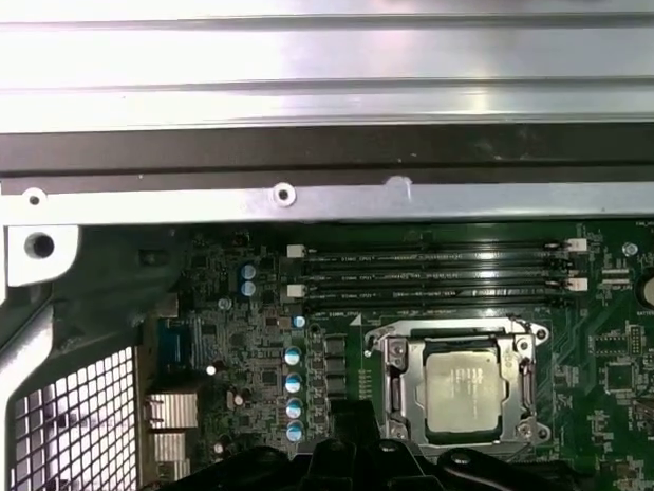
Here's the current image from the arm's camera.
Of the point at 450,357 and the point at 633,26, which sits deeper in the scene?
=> the point at 633,26
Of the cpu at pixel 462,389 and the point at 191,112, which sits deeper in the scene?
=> the point at 191,112
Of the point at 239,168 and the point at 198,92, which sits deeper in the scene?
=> the point at 198,92
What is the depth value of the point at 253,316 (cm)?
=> 23 centimeters
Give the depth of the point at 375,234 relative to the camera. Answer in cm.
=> 23 centimeters
